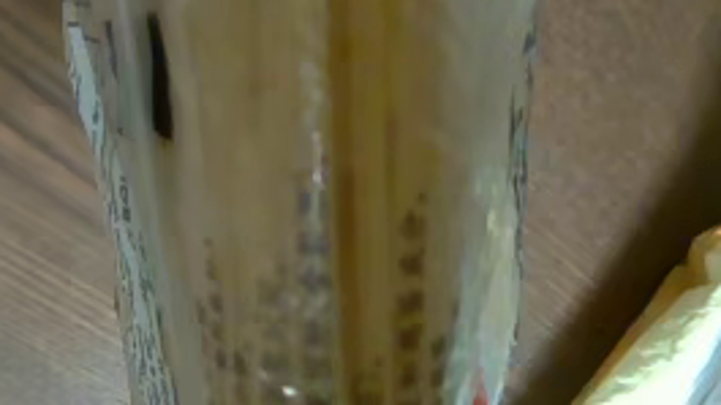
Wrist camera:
1. Give the 3D distance separating the surface at (31, 4) and the surface at (523, 313).
17.3 cm.
2. If you measured from the camera, would the surface at (523, 313) or the surface at (1, 31) be closer?
The surface at (1, 31).
3. depth from camera for the surface at (1, 237)
22.6 cm.
4. The surface at (635, 351) vs the surface at (384, 311), which is nearer the lens?
The surface at (384, 311).
5. Distance of the surface at (586, 303) from the lens?
29.1 cm.
6. Find the distance between the surface at (31, 4) and the camera.
21.5 cm.
